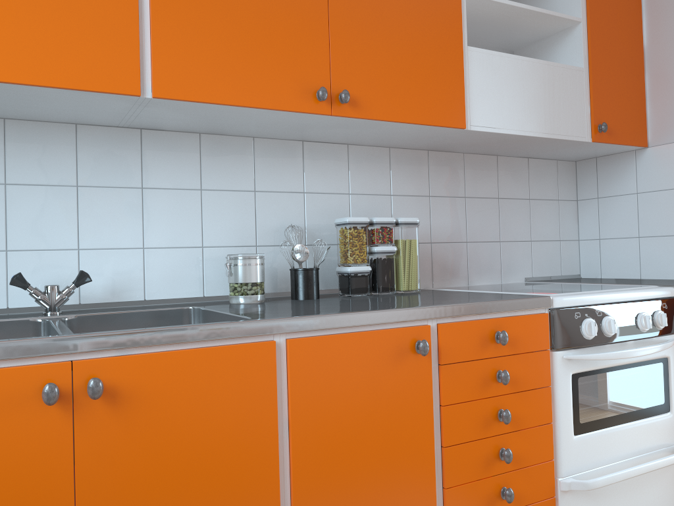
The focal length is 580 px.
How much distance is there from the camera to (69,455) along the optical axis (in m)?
1.07

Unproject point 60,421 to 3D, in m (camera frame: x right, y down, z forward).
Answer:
(-0.47, 0.32, 1.07)

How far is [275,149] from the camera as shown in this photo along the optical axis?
202cm

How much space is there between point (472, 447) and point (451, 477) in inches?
3.8

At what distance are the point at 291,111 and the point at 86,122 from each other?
24.0 inches

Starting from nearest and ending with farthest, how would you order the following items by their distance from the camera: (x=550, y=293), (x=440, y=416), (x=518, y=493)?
(x=440, y=416) → (x=518, y=493) → (x=550, y=293)

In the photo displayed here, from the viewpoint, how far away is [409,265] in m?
2.02

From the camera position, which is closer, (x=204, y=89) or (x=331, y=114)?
(x=204, y=89)

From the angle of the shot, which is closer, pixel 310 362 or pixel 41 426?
pixel 41 426

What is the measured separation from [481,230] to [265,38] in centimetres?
128

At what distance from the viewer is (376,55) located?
180 centimetres

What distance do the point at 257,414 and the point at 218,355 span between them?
0.52 ft

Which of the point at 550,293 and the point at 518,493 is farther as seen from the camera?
the point at 550,293

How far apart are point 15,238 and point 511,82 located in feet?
5.57

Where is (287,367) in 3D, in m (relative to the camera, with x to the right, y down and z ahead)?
(-0.07, 0.27, 1.29)

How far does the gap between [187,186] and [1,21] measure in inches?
27.7

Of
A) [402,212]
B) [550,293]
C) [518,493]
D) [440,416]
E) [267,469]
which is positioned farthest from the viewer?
[402,212]

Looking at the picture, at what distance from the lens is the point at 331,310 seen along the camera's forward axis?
1.43 meters

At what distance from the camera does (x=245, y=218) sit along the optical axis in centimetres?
196

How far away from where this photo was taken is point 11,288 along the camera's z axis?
163cm

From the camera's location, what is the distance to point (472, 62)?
200 centimetres

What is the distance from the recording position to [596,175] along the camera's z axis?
2649 millimetres

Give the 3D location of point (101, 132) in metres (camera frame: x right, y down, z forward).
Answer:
(-0.66, -0.34, 1.76)
